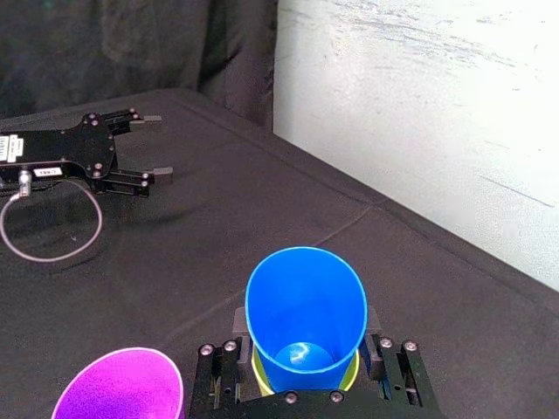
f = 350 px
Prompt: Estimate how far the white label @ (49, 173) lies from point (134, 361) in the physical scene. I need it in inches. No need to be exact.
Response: The vector from point (134, 361) to the white label @ (49, 173) has a length of 8 inches.

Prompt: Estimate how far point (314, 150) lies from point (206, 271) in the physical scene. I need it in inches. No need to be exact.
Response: The vector from point (206, 271) to point (314, 150) has a length of 27 inches.

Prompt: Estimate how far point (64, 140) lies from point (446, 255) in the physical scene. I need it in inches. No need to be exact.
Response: The vector from point (446, 255) to point (64, 140) has a length of 16 inches.

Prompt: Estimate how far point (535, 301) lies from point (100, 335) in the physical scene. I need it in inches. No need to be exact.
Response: The vector from point (100, 335) to point (535, 301) has a length of 16 inches.

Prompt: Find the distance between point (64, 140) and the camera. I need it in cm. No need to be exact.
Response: In camera coordinates, point (64, 140) has a depth of 32 centimeters.

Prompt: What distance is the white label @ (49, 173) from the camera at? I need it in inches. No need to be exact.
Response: The depth of the white label @ (49, 173) is 12 inches.

